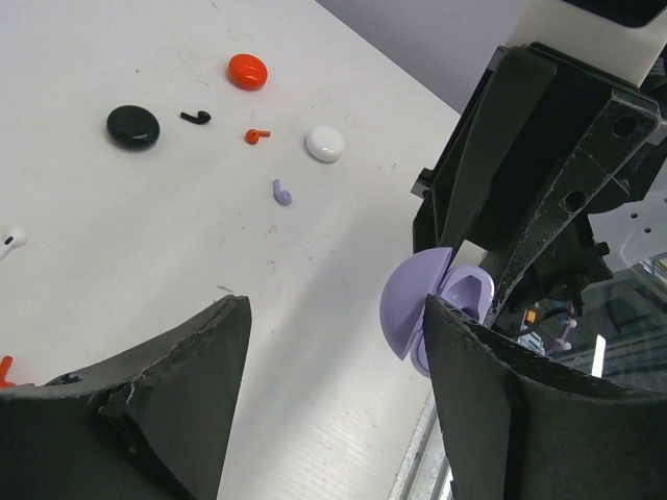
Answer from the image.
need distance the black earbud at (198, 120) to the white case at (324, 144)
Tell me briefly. About 14.9 centimetres, straight-line.
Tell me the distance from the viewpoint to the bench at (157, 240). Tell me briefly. Close to 38.5 centimetres.
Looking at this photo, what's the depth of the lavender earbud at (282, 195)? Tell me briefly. 45.4 centimetres.
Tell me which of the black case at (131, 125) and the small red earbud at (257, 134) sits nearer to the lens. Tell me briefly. That would be the black case.
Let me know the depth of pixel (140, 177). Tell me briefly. 40.5 centimetres.
